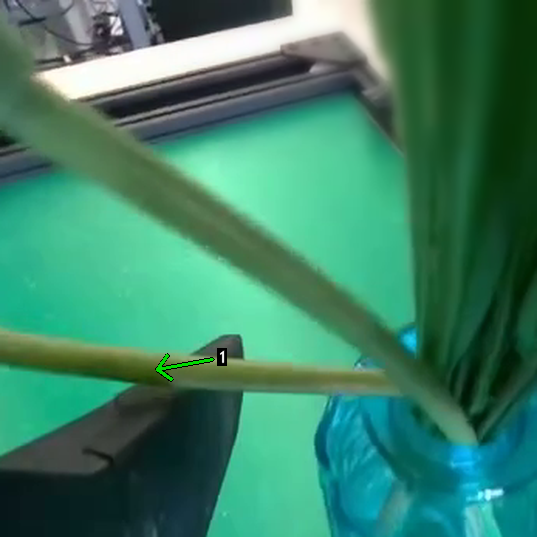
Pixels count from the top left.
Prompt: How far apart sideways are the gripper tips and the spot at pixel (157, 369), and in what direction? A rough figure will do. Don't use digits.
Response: four centimetres left

